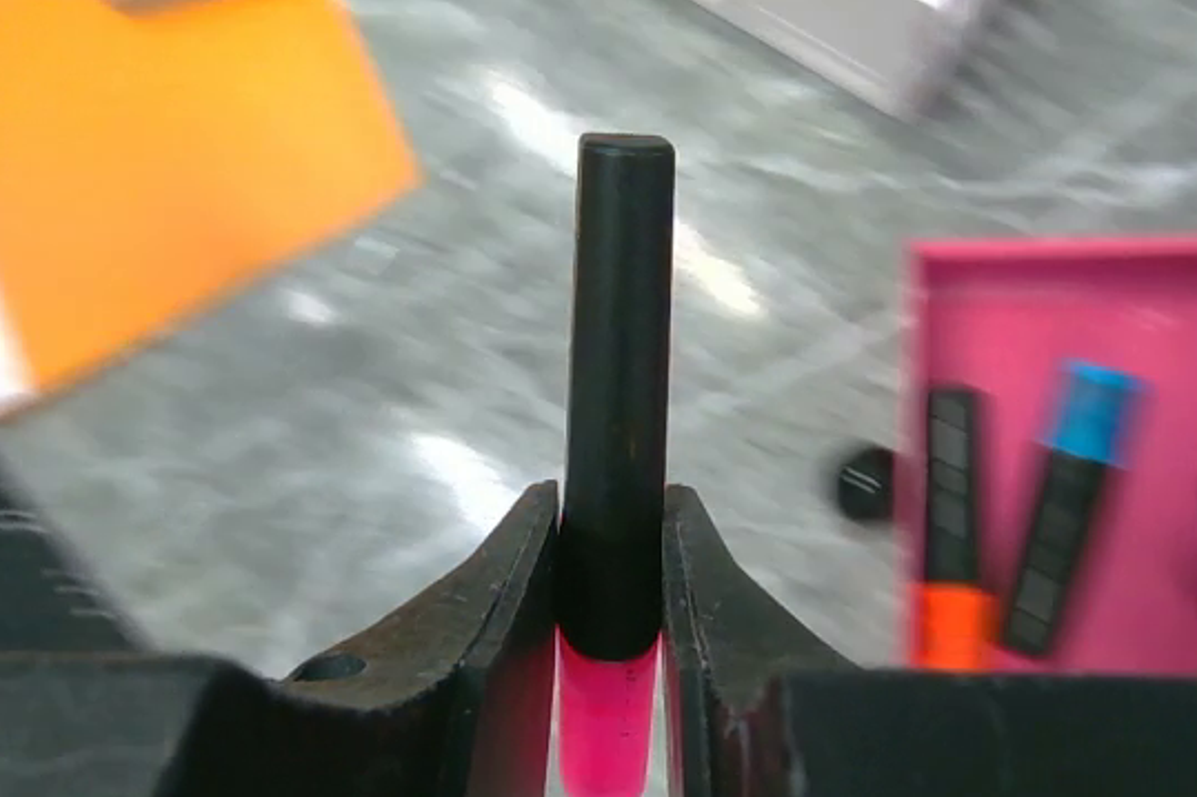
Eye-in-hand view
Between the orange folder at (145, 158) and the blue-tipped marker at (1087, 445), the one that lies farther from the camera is the orange folder.
